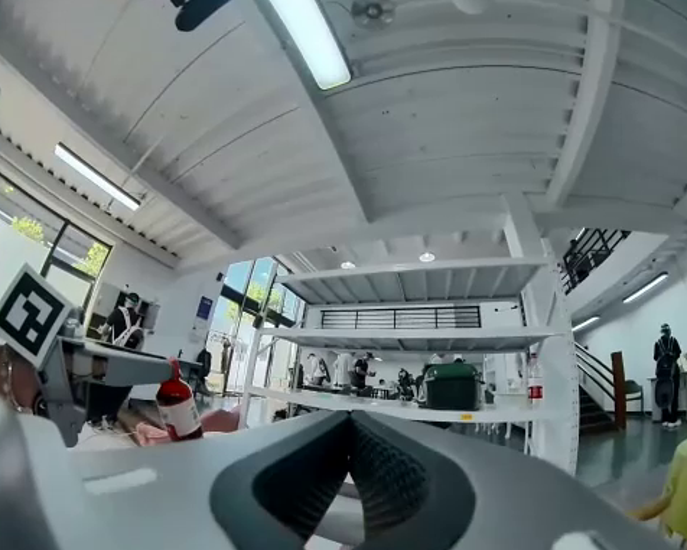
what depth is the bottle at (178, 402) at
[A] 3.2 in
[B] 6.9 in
[B]
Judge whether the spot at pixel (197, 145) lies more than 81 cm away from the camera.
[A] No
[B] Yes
[B]
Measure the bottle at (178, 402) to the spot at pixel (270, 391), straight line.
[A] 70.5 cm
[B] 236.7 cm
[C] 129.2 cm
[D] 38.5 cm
[C]
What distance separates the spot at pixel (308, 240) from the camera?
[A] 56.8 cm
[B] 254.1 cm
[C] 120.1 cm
[B]
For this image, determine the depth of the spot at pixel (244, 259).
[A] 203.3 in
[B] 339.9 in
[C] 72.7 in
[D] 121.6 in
[D]
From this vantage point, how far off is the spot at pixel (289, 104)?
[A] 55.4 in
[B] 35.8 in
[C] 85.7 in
[A]
